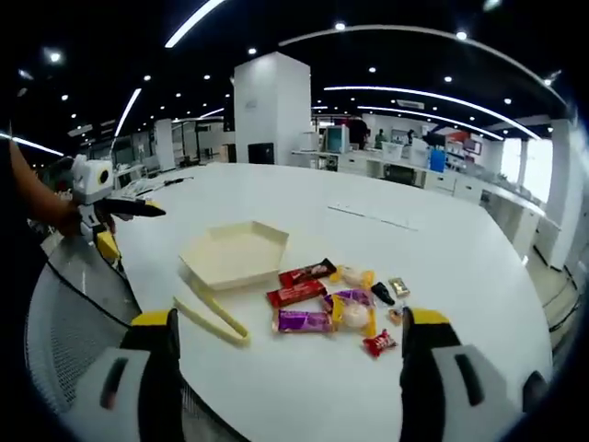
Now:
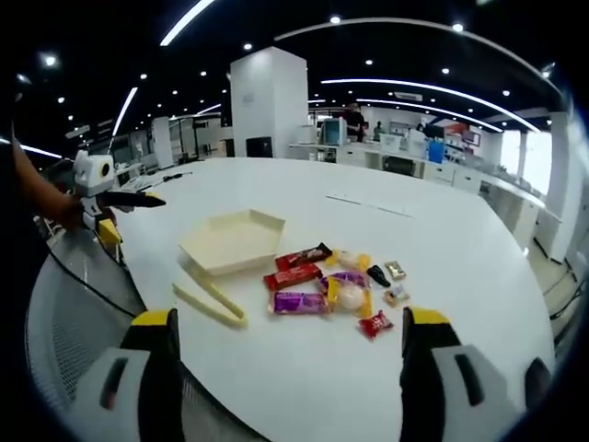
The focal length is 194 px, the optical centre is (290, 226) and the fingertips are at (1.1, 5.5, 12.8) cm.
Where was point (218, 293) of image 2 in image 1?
[220, 308]
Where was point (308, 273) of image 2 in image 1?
[312, 290]
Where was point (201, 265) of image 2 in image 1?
[202, 280]
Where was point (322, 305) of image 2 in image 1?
[327, 324]
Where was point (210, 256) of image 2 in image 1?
[211, 270]
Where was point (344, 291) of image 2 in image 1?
[349, 310]
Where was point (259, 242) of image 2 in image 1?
[261, 256]
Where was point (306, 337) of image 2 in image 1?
[309, 356]
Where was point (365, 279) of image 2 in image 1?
[370, 297]
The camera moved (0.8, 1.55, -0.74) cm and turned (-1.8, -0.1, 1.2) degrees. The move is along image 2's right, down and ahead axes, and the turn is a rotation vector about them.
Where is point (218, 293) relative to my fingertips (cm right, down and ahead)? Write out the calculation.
Match in image 1: (220, 308)
Lens distortion: too large to triangulate
Estimated depth ≈ 26.3 cm
Right of the camera ≈ -10.6 cm
Down from the camera ≈ 10.0 cm
From the fingertips = (right, down, depth) − fingertips = (-10.6, 10.0, 26.3) − (1.1, 5.5, 12.8) = (-11.7, 4.5, 13.5) cm
If I closed now, would that point be between the fingertips? no
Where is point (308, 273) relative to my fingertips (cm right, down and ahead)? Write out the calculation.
Match in image 1: (312, 290)
Lens distortion: too large to triangulate
Estimated depth ≈ 28.7 cm
Right of the camera ≈ 2.8 cm
Down from the camera ≈ 7.1 cm
From the fingertips = (right, down, depth) − fingertips = (2.8, 7.1, 28.7) − (1.1, 5.5, 12.8) = (1.7, 1.6, 15.9) cm
If I closed now, would that point be between the fingertips? no
